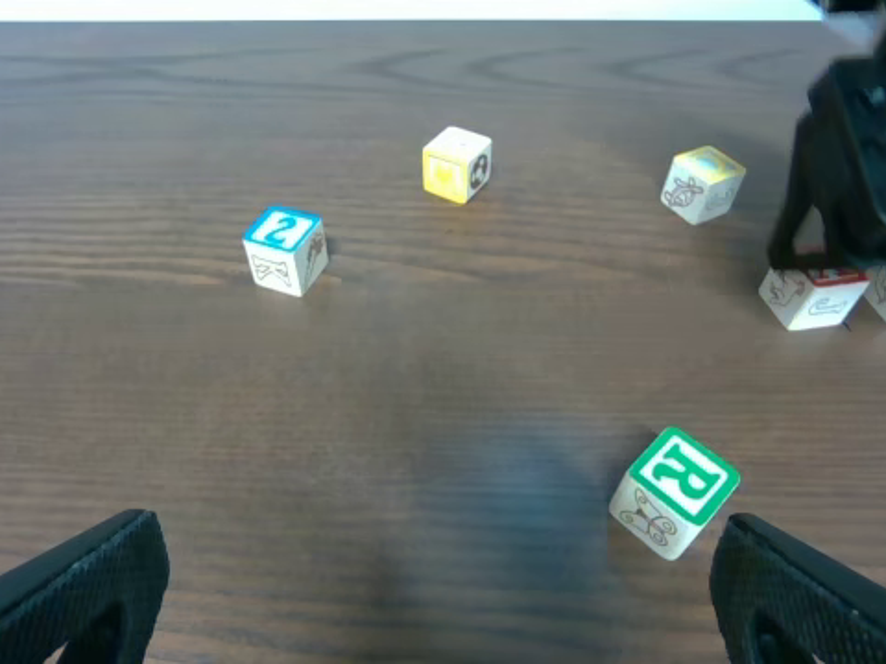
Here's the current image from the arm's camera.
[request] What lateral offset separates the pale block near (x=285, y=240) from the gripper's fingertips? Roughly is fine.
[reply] Maybe 7 centimeters left.
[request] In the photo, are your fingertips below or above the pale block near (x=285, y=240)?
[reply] In the photo, the fingertips are below the pale block near (x=285, y=240).
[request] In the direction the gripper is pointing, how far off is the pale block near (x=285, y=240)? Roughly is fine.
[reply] Around 21 centimeters forward.
